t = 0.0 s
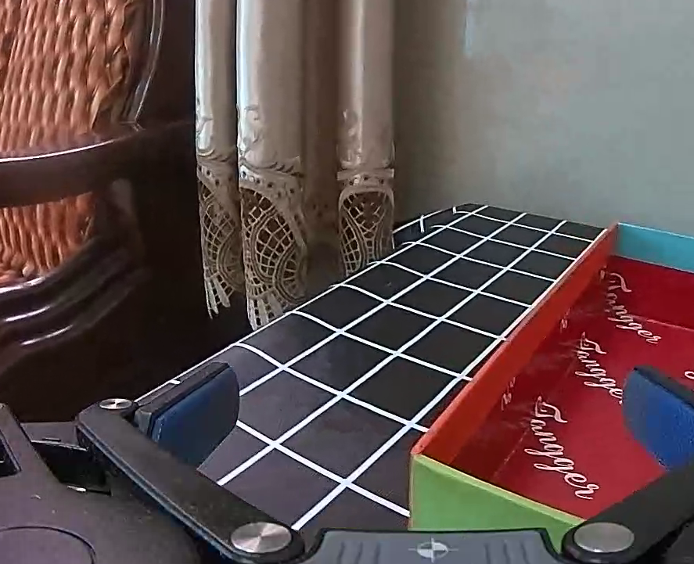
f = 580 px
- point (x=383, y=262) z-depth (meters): 0.426
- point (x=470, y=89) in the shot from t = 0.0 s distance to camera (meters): 0.570
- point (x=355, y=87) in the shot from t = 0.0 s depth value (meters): 0.555
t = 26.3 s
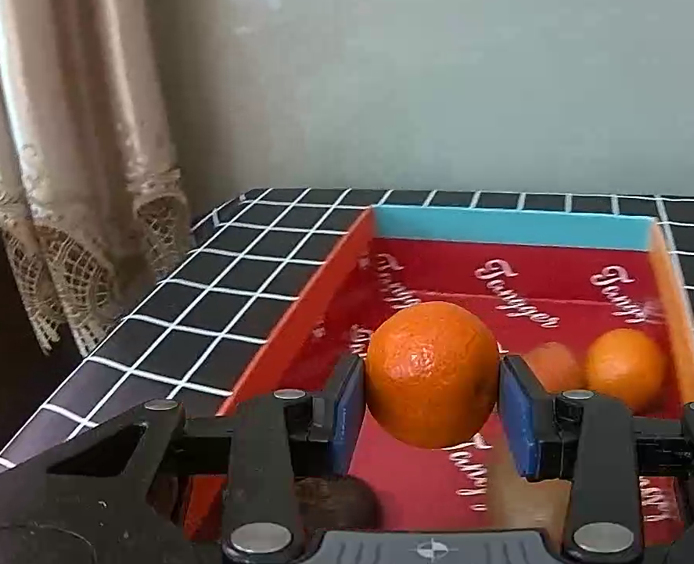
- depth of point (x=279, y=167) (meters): 0.600
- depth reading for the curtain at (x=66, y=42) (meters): 0.484
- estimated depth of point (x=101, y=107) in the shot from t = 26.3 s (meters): 0.530
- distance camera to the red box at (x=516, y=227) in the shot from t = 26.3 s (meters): 0.325
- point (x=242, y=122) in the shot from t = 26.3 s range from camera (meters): 0.589
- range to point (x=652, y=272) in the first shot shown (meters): 0.317
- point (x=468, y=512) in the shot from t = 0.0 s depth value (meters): 0.144
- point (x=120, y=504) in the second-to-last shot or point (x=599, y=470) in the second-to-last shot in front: point (x=120, y=504) in the second-to-last shot
